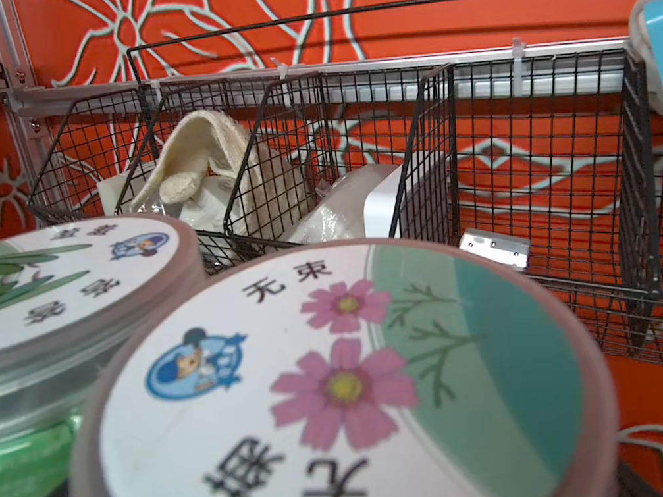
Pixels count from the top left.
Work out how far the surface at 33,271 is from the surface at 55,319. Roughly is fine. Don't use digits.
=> Three centimetres
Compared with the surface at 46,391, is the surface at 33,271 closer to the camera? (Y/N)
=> N
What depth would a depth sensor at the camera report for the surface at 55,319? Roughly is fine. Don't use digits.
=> Ten centimetres
